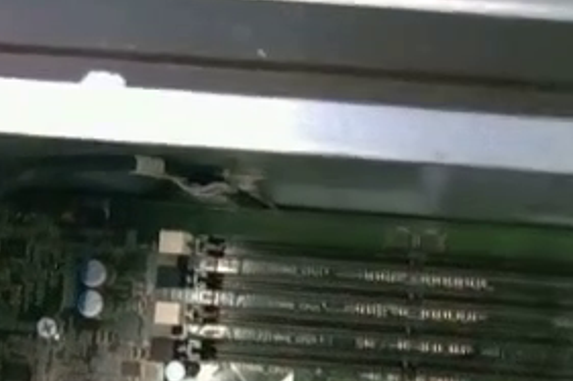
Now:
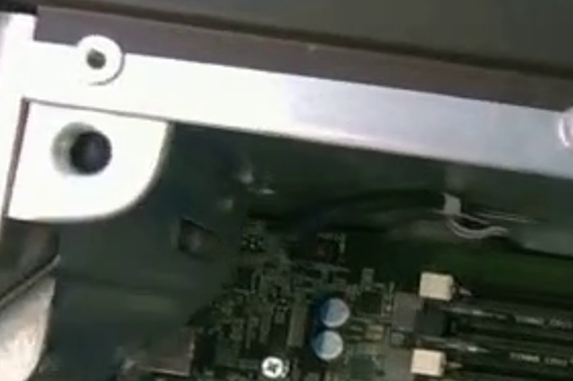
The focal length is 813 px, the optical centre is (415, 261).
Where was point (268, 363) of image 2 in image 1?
[42, 324]
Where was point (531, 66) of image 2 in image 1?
out of view
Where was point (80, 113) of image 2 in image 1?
out of view
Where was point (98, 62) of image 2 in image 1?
out of view
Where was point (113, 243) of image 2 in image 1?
out of view
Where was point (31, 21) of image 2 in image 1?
out of view
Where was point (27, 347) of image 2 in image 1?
out of view
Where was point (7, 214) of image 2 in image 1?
out of view
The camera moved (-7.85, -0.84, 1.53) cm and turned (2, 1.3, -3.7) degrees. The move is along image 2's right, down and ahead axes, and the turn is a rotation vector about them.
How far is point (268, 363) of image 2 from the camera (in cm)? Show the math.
Same point in image 1: (42, 324)
Lens distortion: small
Without the rotation = (42, 324) rotated by (-2, -1.3, 3.7) degrees = (14, 328)
Parallax in x = 14 - 268 = -254 px
Pixels from centre = 14 - 415 = -401 px
Depth = (focal length * move right - pixels from centre * move ahead) / parallax = (813 * (-7.85) - (-401) * 1.53) / (-254) = (-6382.05 - (-613.53)) / (-254) = -5768.52 / (-254) = 22.7 cm
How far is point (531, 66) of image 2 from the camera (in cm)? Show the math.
Same point in image 1: out of view, so can't triangulate
Depth: about 8.2 cm
